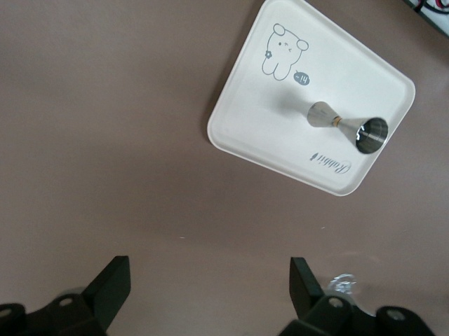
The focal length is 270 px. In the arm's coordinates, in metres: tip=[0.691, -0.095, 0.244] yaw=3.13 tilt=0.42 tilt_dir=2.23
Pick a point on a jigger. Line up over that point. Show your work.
Jigger: at (367, 133)
Going straight down, the gripper lands at: (171, 147)
Error right in the image ~ 0.228 m
Error up in the image ~ 0.031 m
Image right, in the arm's axes = (cos(yaw), sin(yaw)) = (cos(3.13), sin(3.13)) = (-1.000, 0.012)
Image up, in the arm's axes = (-sin(yaw), cos(yaw)) = (-0.012, -1.000)
Move = error right * image right + error up * image up = 0.228 * (-1.000, 0.012) + 0.031 * (-0.012, -1.000) = (-0.228, -0.028) m
New position = tip + move = (0.691, -0.095) + (-0.228, -0.028) = (0.463, -0.123) m
Distance to move = sqrt((-0.228)**2 + (-0.028)**2) = 0.230 m
Already lined up (within 0.02 m)? 0.230 >= 0.02, so no
